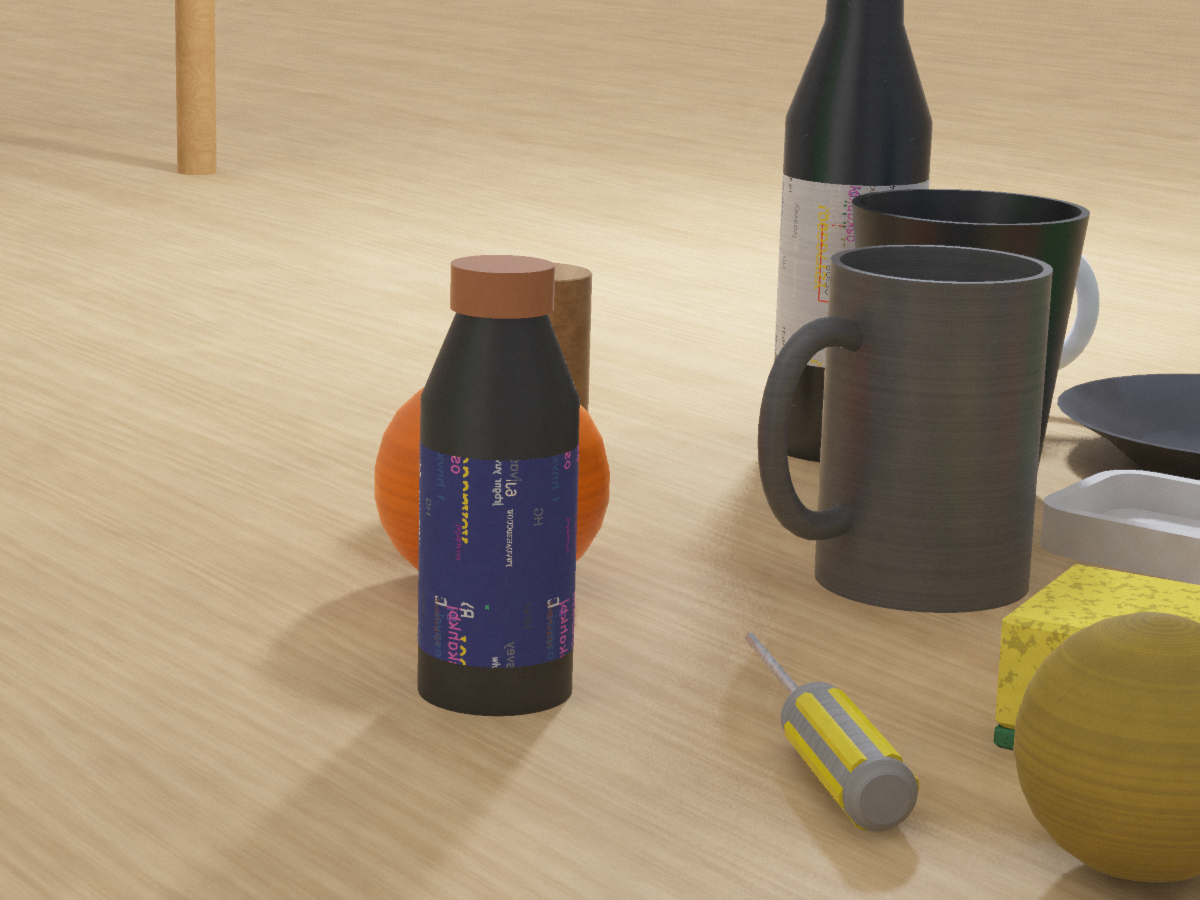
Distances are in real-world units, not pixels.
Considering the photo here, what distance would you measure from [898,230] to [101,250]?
2.194 feet

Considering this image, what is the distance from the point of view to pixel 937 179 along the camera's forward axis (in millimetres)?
1843

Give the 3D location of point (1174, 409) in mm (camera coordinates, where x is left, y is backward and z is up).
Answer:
(-252, -1079, 18)

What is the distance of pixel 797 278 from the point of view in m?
1.00

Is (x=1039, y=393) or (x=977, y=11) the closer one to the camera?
(x=1039, y=393)

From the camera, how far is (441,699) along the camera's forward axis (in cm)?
72.0

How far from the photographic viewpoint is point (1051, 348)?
93.6 cm

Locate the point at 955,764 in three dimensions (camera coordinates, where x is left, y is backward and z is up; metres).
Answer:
(-0.100, -0.689, -0.088)

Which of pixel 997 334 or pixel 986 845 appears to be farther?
pixel 997 334

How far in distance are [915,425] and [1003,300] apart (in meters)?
0.05

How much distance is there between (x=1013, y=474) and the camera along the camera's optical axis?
2.688ft

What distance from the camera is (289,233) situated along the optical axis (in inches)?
60.05

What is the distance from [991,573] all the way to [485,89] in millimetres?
1608

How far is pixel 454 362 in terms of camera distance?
700 millimetres

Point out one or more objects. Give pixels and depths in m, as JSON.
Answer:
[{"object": "mug", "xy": [919, 426], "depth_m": 0.807}, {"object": "screwdriver", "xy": [844, 750], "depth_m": 0.644}]

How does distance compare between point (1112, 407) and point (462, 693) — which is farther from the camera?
point (1112, 407)

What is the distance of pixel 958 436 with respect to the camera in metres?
0.81

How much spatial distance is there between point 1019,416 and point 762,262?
26.21 inches
